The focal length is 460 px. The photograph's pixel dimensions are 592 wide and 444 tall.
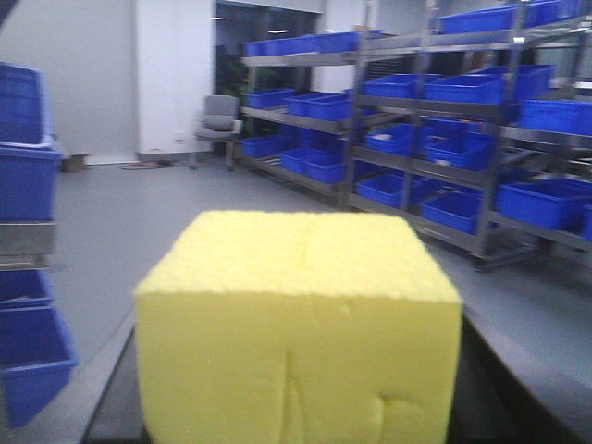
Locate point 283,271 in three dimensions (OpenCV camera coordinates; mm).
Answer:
(-2, 11, 78)

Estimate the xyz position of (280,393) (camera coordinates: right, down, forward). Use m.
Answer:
(-0.002, 0.031, 0.075)

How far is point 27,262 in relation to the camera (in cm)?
96.7

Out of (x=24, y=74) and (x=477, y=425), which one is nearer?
(x=477, y=425)

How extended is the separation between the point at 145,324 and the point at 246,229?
2.9cm

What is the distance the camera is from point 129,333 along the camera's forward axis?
94 millimetres

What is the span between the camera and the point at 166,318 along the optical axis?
0.07m

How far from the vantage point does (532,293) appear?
87.39 inches

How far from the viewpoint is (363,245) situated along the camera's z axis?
0.291ft

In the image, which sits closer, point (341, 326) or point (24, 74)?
point (341, 326)

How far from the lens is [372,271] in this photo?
0.08m

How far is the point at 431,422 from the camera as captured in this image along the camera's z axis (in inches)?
3.02

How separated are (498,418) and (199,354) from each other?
5.3cm

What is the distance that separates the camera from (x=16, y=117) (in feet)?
3.87

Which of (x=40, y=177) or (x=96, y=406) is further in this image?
(x=40, y=177)

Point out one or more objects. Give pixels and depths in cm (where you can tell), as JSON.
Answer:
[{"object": "yellow foam block", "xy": [300, 314], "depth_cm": 7.1}, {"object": "grey chair", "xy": [219, 117]}]

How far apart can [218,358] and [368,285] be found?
2.7cm

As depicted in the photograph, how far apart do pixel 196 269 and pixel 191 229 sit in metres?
0.02
